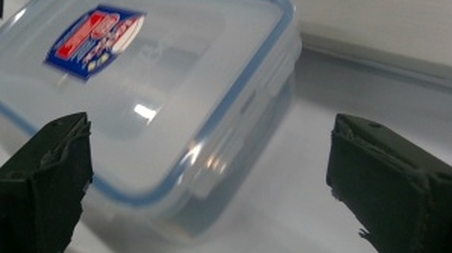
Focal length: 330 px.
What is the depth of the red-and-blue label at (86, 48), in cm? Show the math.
True size ≈ 4.8 cm
Opposite edges: (65, 70), (125, 10)
Apparent size = √((125 - 65)² + (70 - 10)²) = 85 px
Distance = focal length · true size / apparent size = 330 · 4.8 / 85 = 18.6 cm
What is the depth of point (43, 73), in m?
0.18
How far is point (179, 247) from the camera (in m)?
0.17
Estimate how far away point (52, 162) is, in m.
0.07
